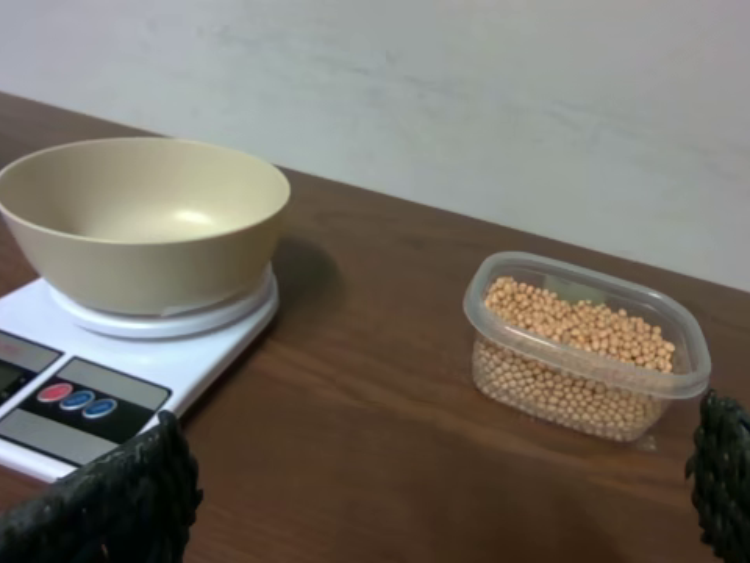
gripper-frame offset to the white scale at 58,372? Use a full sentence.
The gripper should go 21.2 cm to the left, 9.5 cm down and 16.3 cm forward.
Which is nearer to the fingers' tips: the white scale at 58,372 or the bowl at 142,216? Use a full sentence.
Out of the white scale and the bowl at 142,216, the TCP is closer to the white scale.
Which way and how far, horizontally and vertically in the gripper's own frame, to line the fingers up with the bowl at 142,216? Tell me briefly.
It's 22.5 cm to the left and 4.7 cm down.
